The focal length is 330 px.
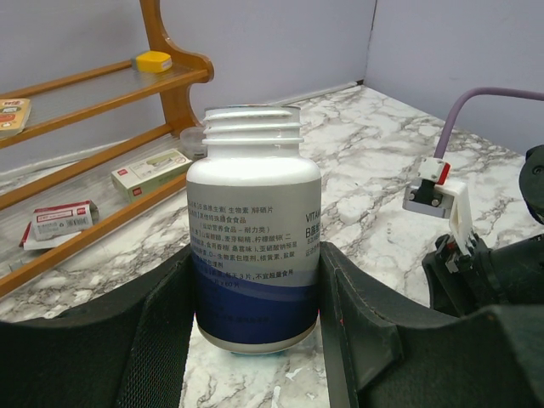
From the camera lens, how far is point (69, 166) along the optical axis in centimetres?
59.9

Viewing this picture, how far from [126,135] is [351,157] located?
1.448 feet

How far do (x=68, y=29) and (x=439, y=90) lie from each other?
0.762 m

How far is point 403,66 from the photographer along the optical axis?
844 millimetres

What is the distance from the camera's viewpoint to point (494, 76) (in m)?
0.678

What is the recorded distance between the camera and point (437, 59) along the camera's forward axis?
2.510 feet

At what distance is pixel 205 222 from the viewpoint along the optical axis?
0.365 feet

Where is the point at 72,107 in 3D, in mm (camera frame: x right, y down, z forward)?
(-258, -129, 421)

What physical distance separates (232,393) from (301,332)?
0.758 feet

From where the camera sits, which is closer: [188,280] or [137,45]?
[188,280]

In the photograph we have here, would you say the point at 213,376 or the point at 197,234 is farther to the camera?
the point at 213,376

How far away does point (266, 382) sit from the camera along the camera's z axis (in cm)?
31.7

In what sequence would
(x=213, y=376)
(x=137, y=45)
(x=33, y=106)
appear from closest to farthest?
(x=213, y=376), (x=33, y=106), (x=137, y=45)

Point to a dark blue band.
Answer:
(257, 316)

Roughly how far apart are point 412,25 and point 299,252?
870 mm

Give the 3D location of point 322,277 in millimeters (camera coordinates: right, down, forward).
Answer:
(18, 27, 130)

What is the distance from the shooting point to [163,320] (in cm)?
9.5

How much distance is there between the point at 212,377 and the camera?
0.319m
